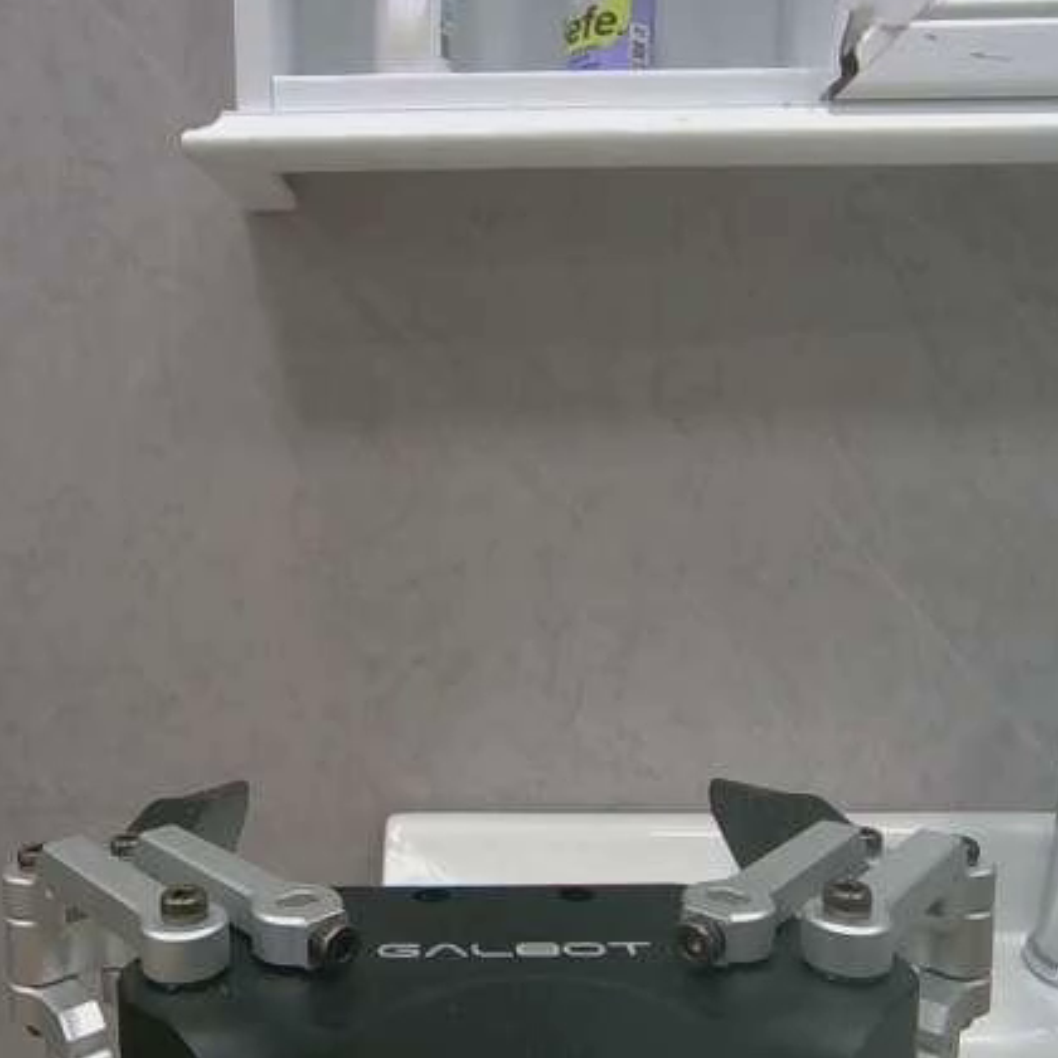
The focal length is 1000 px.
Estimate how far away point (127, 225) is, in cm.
57.3
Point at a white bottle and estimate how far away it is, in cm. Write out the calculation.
Location: (411, 36)
Edges: (379, 13), (442, 13)
Size in the image = 442 − 379 = 63 px
Real size ≈ 3.0 cm
Depth = focal length × real size ÷ size in the image = 1000 × 3.0 ÷ 63 = 47.6 cm
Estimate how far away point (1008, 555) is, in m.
0.583
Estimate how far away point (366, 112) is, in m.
0.459
